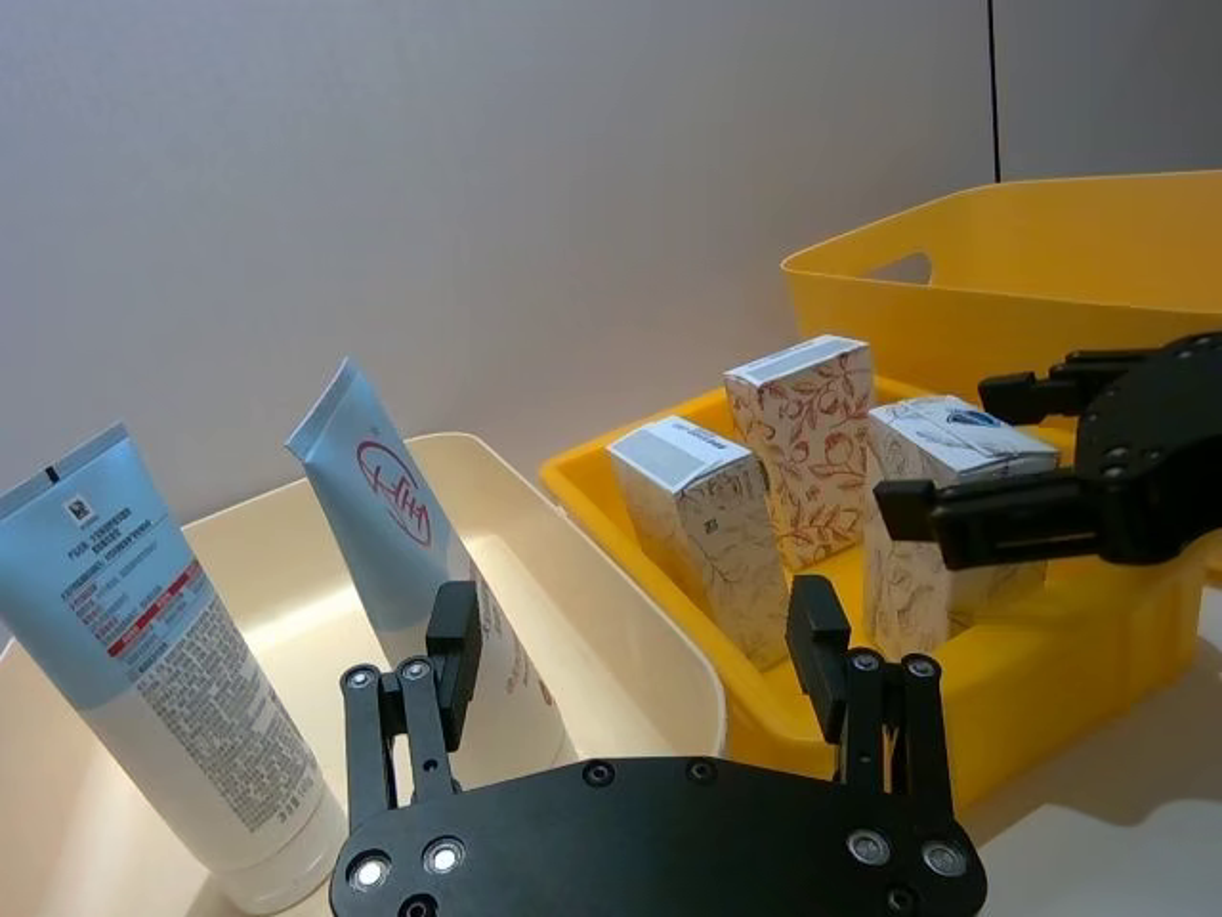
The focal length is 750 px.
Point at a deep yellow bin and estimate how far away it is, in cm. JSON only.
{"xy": [1051, 663], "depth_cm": 21.6}
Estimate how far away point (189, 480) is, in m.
0.43
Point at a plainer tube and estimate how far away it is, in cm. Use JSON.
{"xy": [107, 597], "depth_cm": 22.5}
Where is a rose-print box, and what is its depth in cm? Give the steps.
Pixel: (799, 402)
Endpoints: (789, 349), (857, 542)
Apparent span = √((857 − 789)² + (542 − 349)²) = 205 px
Physical span ≈ 10.3 cm
Distance from the camera = focal length × physical span ÷ apparent span = 750 × 10.3 ÷ 205 = 37.7 cm
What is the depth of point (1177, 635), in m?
0.25
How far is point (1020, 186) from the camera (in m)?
0.51
